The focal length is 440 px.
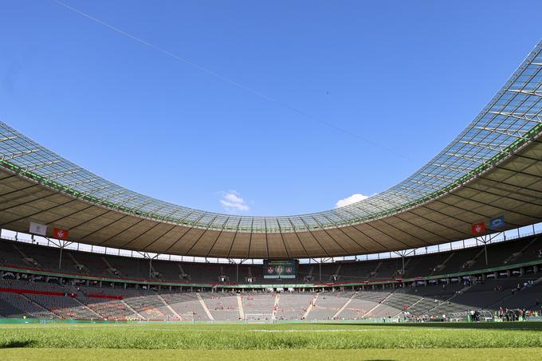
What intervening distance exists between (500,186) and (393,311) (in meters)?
30.3

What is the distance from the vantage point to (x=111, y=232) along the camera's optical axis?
240ft

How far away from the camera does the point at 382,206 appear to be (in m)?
64.4

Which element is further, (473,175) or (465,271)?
(465,271)

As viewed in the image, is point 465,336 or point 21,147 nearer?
point 465,336

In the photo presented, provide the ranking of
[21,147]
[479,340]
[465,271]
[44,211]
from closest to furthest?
[479,340]
[21,147]
[44,211]
[465,271]

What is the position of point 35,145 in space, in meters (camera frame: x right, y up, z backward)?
(-23.53, 3.50, -43.69)

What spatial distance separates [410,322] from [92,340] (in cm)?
4821

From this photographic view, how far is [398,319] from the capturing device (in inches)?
2542

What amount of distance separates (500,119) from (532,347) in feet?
86.6

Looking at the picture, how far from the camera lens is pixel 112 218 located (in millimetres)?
66062

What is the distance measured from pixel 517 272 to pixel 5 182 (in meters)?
68.1

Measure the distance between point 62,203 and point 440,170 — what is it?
47.4 meters

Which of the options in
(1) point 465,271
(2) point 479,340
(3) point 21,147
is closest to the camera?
(2) point 479,340

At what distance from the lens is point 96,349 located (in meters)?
17.6

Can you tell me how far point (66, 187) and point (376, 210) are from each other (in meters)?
43.0

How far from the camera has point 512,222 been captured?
212 feet

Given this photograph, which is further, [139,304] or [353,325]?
[139,304]

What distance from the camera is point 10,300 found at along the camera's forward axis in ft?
193

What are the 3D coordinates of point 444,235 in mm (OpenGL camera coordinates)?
(29087, -9228, -73375)

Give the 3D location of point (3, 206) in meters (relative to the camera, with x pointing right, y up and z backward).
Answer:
(-33.90, -3.23, -55.44)

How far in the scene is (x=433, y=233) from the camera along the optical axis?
7288cm

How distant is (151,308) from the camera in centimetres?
7469
